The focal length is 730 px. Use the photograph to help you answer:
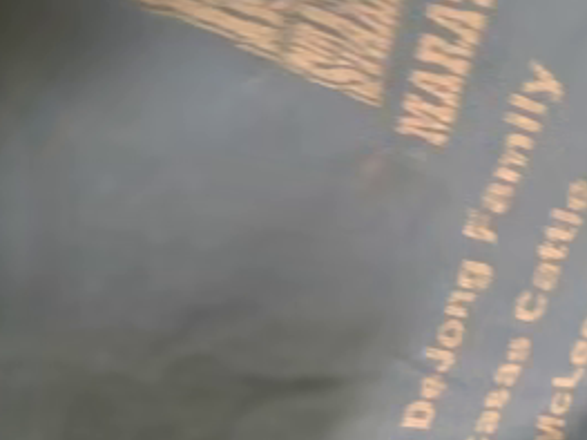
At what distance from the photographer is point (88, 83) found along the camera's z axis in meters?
0.124

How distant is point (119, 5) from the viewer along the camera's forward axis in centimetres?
12.1

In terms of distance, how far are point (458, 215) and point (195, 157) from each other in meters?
0.057

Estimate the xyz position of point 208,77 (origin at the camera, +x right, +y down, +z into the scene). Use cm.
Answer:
(-1.4, -2.4, 12.9)

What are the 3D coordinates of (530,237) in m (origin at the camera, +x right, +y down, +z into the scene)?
(0.054, 0.004, 0.160)

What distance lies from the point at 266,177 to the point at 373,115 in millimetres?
24

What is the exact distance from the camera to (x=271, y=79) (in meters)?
0.132

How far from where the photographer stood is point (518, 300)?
6.49 inches

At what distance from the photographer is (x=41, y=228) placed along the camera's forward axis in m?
0.129

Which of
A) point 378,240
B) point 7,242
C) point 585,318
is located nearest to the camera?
point 7,242

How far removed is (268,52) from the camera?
13.0 centimetres

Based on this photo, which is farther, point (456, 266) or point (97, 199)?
point (456, 266)

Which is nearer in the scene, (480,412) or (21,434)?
(21,434)

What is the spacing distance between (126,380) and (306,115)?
0.204ft

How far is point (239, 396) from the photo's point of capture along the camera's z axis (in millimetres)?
152

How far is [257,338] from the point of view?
0.149 metres

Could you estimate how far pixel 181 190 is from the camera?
0.439 feet

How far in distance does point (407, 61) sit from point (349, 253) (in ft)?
0.129

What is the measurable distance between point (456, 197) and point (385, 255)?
0.019 meters

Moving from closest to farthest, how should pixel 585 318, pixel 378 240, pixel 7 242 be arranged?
pixel 7 242
pixel 378 240
pixel 585 318

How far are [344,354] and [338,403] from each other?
12 millimetres

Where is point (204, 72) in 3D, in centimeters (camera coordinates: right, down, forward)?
(-1.5, -2.5, 12.8)
